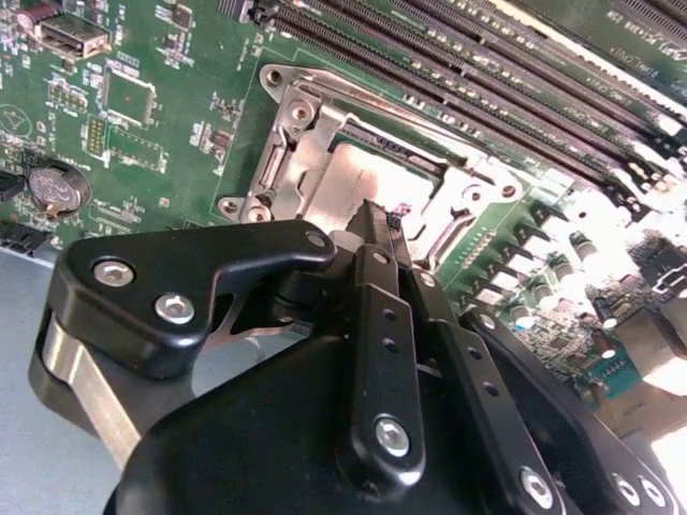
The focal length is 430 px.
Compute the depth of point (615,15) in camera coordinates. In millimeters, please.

123 mm.

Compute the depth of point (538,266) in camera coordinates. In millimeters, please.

181 mm.

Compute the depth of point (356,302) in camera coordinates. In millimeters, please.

94 mm.

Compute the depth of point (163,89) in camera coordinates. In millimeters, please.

147 mm.

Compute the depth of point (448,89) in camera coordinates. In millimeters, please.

137 mm.

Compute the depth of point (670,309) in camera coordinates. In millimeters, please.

184 mm.

